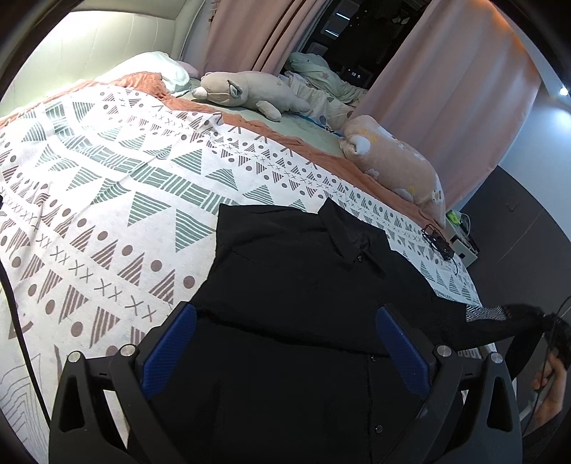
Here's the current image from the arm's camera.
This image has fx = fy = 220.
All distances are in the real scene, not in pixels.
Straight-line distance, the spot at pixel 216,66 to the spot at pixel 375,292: 1.43 metres.
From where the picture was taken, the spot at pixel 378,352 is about 0.25 metres away.
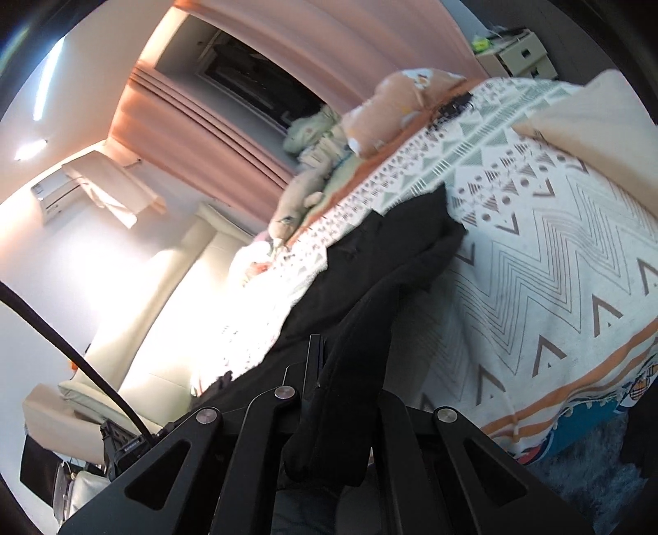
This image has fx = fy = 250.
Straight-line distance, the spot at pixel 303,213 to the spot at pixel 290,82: 1.21 metres.
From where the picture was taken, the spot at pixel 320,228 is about 1.11 metres away.
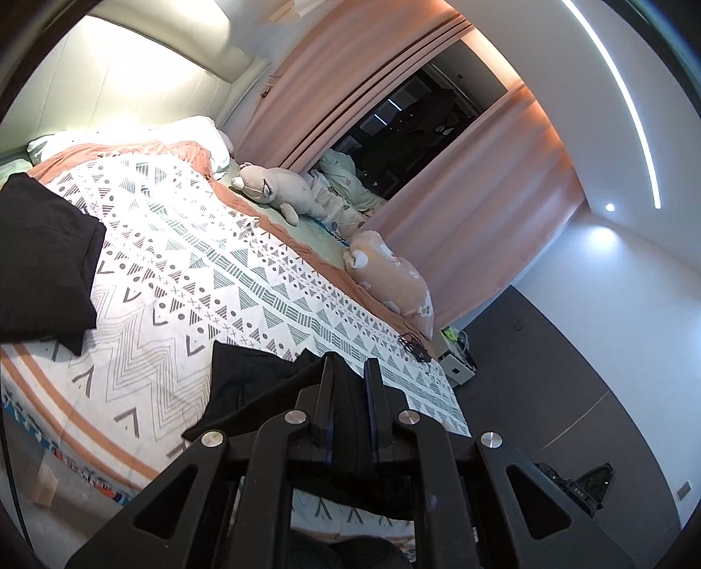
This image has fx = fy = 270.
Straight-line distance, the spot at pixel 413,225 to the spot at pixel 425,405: 1.24 metres.
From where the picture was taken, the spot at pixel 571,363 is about 1.33 metres away.
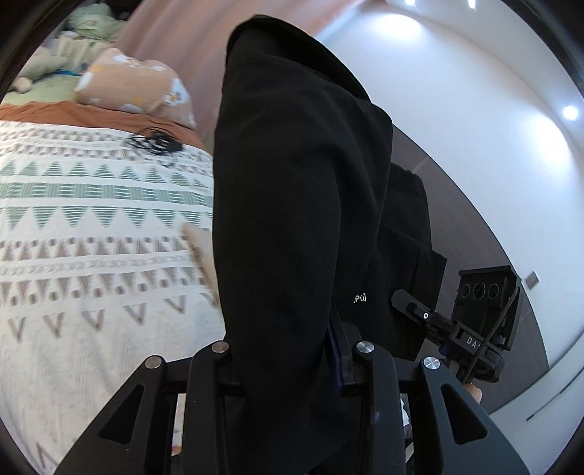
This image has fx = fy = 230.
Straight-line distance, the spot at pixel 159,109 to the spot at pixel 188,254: 0.73 metres.
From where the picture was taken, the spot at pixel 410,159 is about 1.13 metres away.
